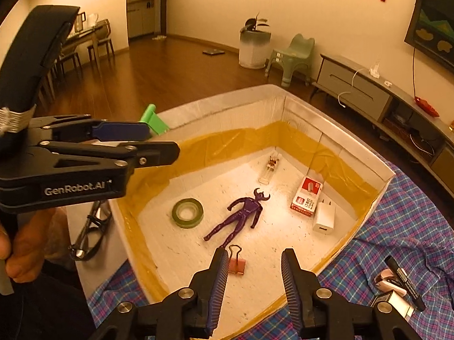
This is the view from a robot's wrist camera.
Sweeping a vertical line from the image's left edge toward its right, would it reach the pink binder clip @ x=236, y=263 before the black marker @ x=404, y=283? Yes.
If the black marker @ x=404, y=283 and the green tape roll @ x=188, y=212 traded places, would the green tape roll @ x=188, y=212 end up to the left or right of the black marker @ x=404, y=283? Right.
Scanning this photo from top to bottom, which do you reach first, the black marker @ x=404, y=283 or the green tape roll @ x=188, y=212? The green tape roll.
